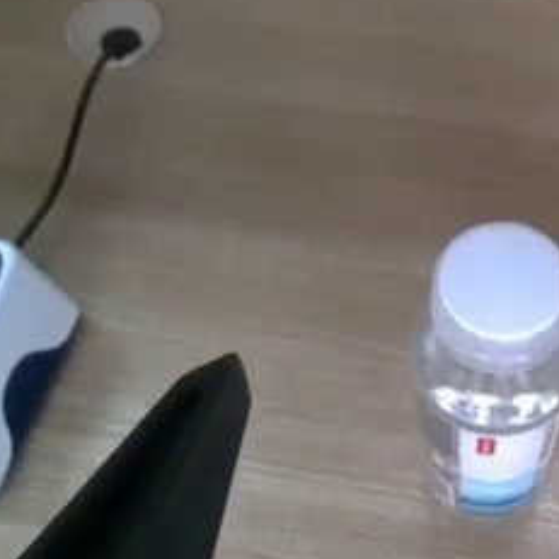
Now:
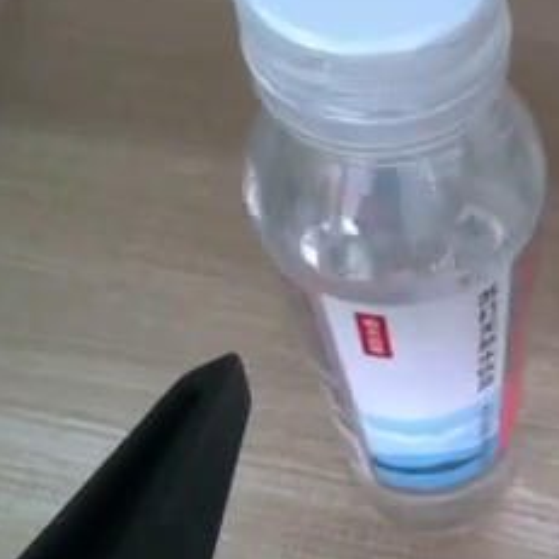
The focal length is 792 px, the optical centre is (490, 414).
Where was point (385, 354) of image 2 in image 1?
[490, 454]
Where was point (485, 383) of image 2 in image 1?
[540, 460]
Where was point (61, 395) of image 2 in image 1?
hidden
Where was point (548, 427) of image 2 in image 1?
out of view
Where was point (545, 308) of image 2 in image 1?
out of view
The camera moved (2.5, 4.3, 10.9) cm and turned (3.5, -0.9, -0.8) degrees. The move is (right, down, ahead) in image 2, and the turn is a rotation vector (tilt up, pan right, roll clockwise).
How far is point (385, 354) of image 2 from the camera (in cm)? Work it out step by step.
Same point in image 1: (490, 454)
Lens distortion: small
Without the rotation = (490, 454) rotated by (-3.5, 0.9, 0.8) degrees = (502, 503)
Shift in y = 503 - 354 = 149 px
Pixels from centre = 503 - 414 = 89 px
Depth = (focal length × move down - pixels from centre × move ahead) / shift = (792 × 4.3 - 89 × 10.9) / 149 = (3405.6 - 970.1) / 149 = 2435.5 / 149 = 16.3 cm
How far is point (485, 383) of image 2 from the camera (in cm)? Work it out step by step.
Same point in image 1: (540, 460)
Lens distortion: small
Without the rotation = (540, 460) rotated by (-3.5, 0.9, 0.8) degrees = (552, 510)
Shift in y = 510 - 383 = 127 px
Pixels from centre = 510 - 414 = 96 px
Depth = (focal length × move down - pixels from centre × move ahead) / shift = (792 × 4.3 - 96 × 10.9) / 127 = (3405.6 - 1046.4) / 127 = 2359.2 / 127 = 18.6 cm
